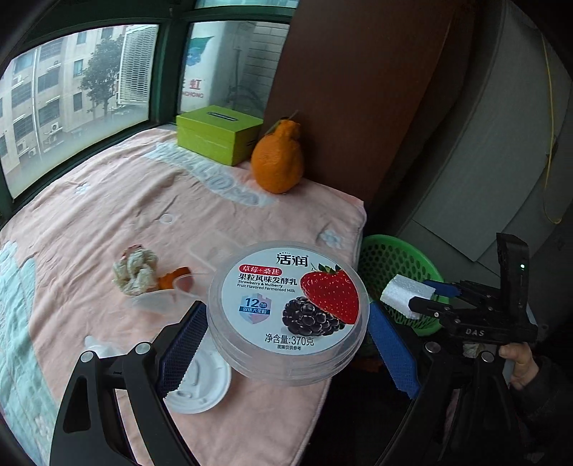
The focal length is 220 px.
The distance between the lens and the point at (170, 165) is 43.8cm.
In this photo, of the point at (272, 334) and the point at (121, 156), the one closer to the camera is the point at (272, 334).
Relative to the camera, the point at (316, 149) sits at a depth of 45.0cm.
